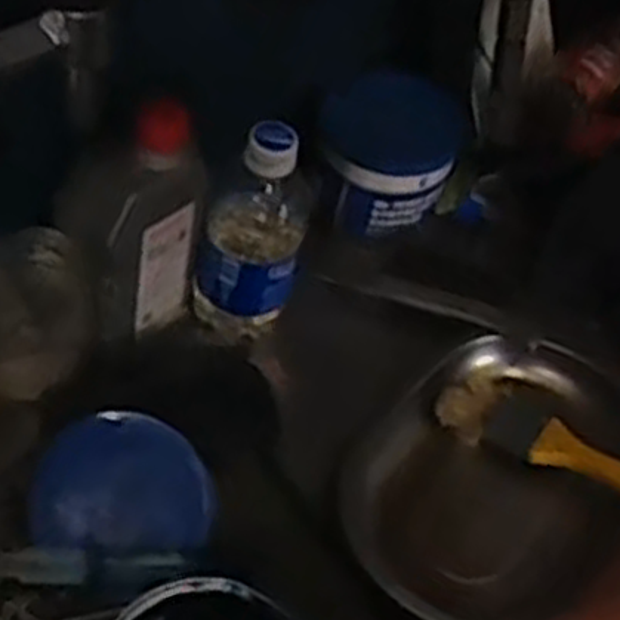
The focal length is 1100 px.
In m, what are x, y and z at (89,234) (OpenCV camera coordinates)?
(-0.126, -0.043, 0.620)

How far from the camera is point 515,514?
667 millimetres

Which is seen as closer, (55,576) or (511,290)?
(55,576)

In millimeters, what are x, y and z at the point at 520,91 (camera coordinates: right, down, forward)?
(150, -157, 783)

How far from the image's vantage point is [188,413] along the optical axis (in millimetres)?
666

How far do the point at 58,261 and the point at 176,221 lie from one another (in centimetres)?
7.4

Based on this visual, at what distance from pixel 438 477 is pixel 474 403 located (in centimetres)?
5.1

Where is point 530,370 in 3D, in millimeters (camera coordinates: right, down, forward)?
(143, 39, 730)

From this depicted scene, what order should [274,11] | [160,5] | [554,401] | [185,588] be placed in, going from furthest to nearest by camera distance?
[554,401], [274,11], [160,5], [185,588]

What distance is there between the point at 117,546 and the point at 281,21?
31.7 centimetres

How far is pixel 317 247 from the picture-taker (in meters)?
0.767

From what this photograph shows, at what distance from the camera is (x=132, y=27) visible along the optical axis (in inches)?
22.23

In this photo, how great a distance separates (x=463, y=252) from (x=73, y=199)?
0.998ft

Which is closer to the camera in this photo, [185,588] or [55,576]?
[185,588]

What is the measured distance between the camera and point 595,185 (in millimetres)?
801

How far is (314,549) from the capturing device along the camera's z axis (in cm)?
63.4

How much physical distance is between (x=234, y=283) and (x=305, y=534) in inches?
6.15

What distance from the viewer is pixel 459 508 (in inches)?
26.34

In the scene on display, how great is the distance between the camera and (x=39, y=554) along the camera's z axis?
0.575 m

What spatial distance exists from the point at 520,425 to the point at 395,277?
130 mm

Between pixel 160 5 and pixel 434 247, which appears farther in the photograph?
pixel 434 247

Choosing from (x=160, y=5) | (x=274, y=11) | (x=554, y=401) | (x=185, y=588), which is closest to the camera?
(x=185, y=588)

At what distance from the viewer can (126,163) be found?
1.943ft
